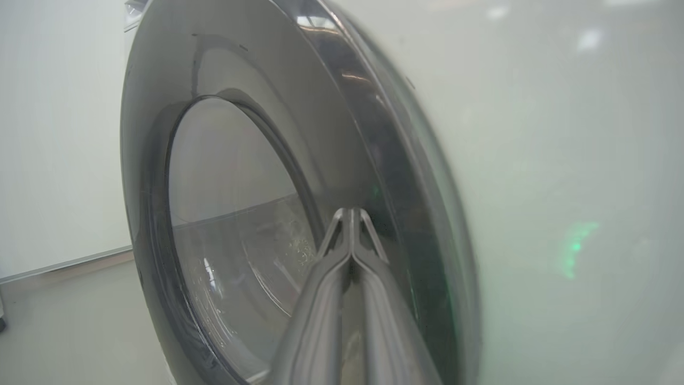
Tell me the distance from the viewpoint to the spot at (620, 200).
3.9 inches

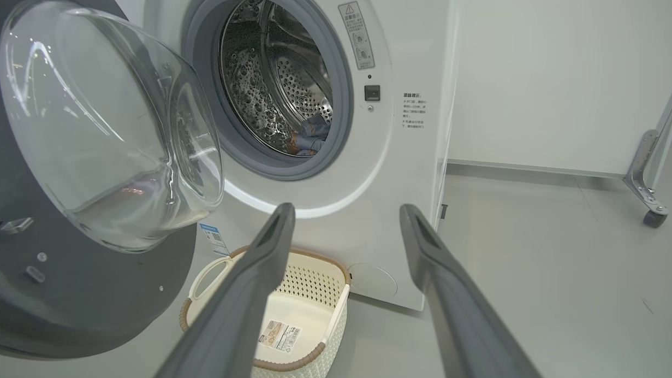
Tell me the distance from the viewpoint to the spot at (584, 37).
31.0 inches

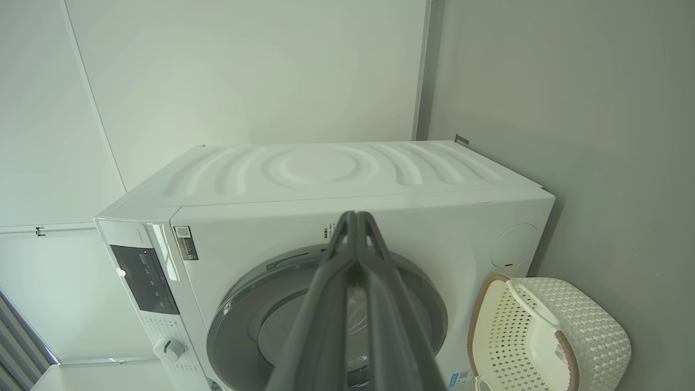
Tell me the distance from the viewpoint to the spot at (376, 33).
39.0 inches

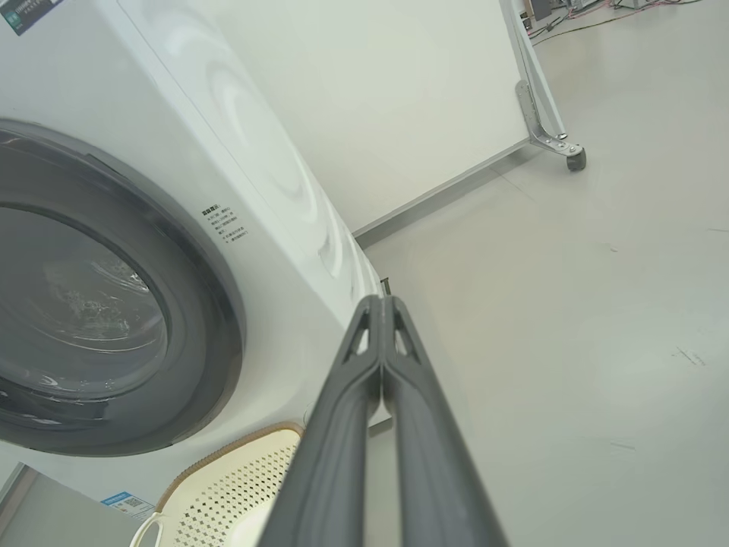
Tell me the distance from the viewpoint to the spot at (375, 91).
41.6 inches

